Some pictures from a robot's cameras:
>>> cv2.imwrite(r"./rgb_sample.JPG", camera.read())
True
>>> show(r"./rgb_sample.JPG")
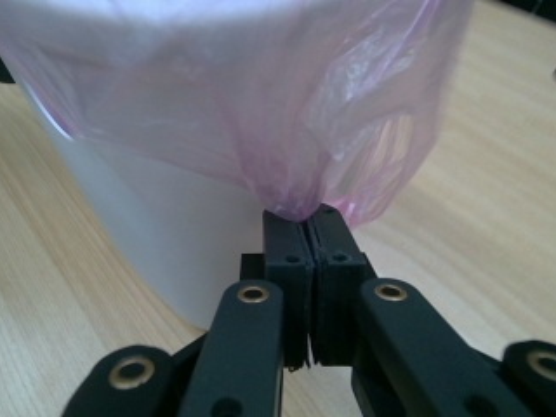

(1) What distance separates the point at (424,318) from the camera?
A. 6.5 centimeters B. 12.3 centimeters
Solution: A. 6.5 centimeters
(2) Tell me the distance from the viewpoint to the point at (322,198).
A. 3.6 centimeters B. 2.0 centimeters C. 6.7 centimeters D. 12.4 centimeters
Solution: D. 12.4 centimeters
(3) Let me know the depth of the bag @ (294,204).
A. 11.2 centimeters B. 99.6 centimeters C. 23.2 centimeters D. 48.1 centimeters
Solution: A. 11.2 centimeters
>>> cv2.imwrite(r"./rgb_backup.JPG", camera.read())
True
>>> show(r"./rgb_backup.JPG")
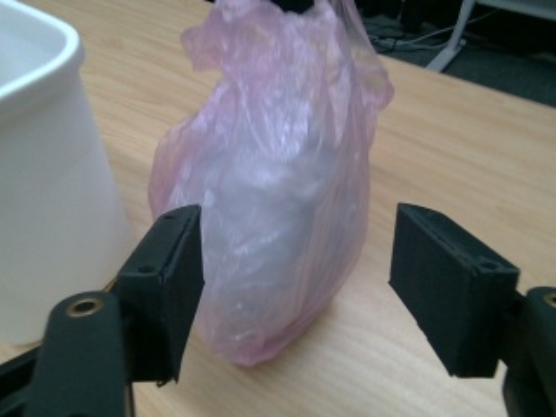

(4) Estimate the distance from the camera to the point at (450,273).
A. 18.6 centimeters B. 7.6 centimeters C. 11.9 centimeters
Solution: B. 7.6 centimeters
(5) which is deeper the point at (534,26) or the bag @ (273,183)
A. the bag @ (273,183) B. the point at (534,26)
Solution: B. the point at (534,26)
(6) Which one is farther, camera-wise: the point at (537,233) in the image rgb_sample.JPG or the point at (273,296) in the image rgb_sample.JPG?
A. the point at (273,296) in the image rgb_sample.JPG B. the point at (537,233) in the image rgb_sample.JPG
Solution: B. the point at (537,233) in the image rgb_sample.JPG
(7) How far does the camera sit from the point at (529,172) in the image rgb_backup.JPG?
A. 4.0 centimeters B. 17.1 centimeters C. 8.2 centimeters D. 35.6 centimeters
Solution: D. 35.6 centimeters
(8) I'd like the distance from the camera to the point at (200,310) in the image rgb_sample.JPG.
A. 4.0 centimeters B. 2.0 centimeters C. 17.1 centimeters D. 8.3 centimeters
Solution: C. 17.1 centimeters
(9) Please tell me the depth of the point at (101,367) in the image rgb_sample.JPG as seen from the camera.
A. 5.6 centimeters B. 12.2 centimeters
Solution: A. 5.6 centimeters
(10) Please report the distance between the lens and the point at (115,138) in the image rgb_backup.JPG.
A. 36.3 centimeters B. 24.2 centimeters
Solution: A. 36.3 centimeters
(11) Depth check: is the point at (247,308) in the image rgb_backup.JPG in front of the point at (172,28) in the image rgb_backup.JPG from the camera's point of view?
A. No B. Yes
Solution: B. Yes
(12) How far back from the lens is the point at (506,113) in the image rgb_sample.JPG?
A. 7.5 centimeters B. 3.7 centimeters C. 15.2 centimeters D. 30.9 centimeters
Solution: D. 30.9 centimeters
